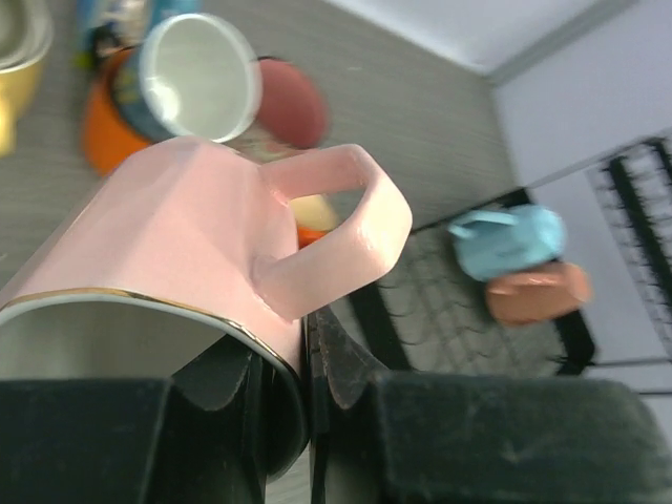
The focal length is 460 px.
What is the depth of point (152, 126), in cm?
29.5
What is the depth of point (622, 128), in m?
0.748
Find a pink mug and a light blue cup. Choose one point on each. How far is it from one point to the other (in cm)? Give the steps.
Pink mug: at (169, 268), depth ≈ 9.2 cm
Light blue cup: at (506, 240), depth ≈ 56.7 cm
Offset across the image ≈ 29.1 cm
Depth offset = 56.7 - 9.2 = 47.5 cm
Total distance = √(offset across the image² + depth offset²) = √(29.1² + 47.5²) = 55.7 cm
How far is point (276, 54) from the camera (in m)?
0.562
